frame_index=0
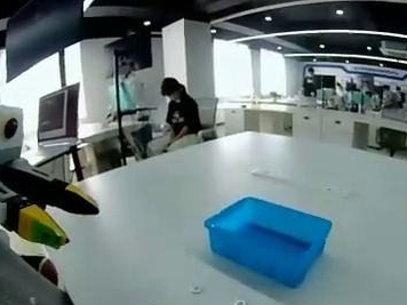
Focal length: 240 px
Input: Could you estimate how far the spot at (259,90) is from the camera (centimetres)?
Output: 566.3 centimeters
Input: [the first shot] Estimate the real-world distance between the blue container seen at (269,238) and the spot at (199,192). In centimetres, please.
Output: 25.8 centimeters
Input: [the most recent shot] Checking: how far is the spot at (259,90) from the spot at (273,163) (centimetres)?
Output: 522.7 centimeters
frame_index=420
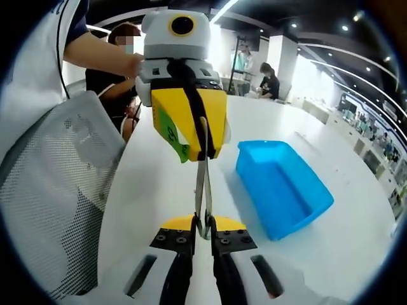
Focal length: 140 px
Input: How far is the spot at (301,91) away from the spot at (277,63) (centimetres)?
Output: 130.5 centimeters
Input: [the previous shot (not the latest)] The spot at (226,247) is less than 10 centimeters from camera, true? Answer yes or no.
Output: No
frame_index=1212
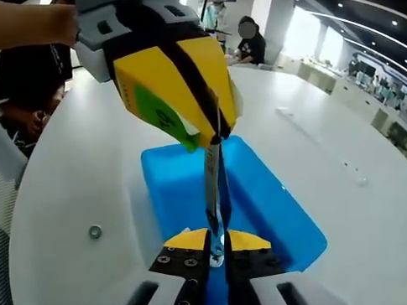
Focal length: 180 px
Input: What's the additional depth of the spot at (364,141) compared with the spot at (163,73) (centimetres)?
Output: 34.3 centimeters
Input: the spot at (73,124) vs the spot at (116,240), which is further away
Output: The spot at (73,124)
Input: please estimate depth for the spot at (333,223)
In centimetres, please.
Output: 18.3 centimeters
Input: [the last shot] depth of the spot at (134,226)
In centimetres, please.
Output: 16.7 centimeters
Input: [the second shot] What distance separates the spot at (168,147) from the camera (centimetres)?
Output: 28.6 centimeters
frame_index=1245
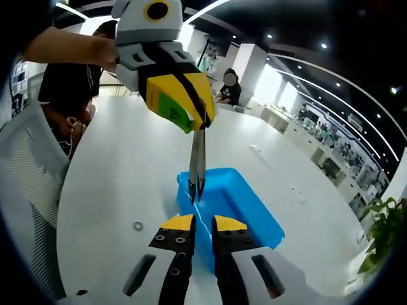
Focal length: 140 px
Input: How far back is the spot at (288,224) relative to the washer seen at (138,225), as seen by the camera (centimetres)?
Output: 8.3 centimeters
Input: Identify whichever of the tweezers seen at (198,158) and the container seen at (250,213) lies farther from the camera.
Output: The container
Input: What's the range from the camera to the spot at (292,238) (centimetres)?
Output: 21.1 centimeters
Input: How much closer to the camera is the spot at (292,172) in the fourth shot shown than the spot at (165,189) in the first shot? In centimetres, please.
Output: 16.6 centimeters
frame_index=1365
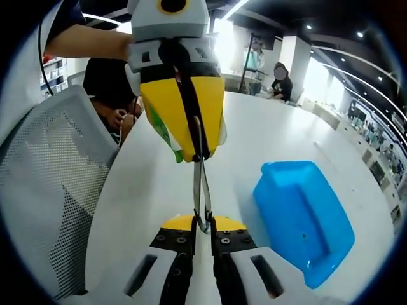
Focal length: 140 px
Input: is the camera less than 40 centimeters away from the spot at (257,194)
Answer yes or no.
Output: Yes
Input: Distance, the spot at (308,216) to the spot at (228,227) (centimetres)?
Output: 17.0 centimeters
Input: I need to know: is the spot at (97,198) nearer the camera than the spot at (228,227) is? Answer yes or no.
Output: No
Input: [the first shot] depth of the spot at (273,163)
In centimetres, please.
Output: 79.3 centimeters
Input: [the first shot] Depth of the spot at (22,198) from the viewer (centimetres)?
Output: 18.0 centimeters
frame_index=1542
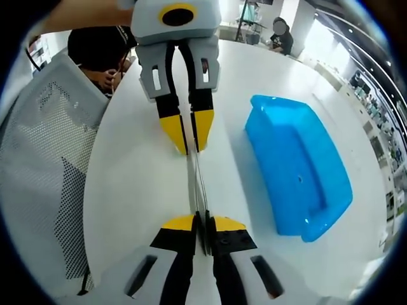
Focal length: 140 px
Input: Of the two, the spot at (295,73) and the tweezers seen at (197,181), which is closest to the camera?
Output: The tweezers seen at (197,181)
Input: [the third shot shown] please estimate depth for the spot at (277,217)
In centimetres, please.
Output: 16.5 centimeters
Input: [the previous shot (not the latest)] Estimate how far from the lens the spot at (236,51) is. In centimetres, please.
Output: 298.5 centimeters
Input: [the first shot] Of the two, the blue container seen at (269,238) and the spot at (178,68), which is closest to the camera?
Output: The blue container seen at (269,238)
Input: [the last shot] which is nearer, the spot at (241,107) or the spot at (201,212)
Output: The spot at (201,212)
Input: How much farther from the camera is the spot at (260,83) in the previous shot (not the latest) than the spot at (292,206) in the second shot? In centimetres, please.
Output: 186.7 centimeters
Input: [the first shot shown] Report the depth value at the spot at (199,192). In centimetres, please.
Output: 60.6 centimeters
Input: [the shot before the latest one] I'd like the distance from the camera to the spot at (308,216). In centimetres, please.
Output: 15.2 centimeters
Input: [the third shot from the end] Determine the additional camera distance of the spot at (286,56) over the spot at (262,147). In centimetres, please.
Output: 205.5 centimeters
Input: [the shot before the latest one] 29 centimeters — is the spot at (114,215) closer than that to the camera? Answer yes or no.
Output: Yes
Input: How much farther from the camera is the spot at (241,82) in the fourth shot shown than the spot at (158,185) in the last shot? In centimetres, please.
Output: 343.7 centimeters
